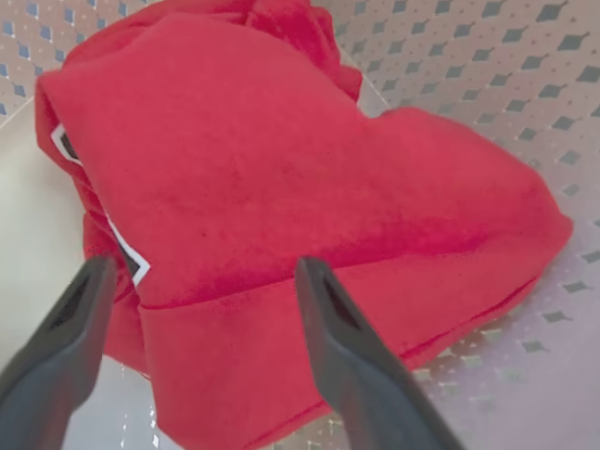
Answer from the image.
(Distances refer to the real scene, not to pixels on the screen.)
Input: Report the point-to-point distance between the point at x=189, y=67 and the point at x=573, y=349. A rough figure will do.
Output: about 14 cm
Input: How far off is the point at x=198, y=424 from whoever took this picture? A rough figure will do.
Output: about 13 cm
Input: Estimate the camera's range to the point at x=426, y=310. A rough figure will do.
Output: about 14 cm
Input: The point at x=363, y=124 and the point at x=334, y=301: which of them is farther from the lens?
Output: the point at x=363, y=124
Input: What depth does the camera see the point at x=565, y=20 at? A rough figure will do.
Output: about 17 cm
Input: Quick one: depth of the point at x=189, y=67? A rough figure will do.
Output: about 13 cm
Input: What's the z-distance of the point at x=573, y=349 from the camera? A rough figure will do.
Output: about 15 cm
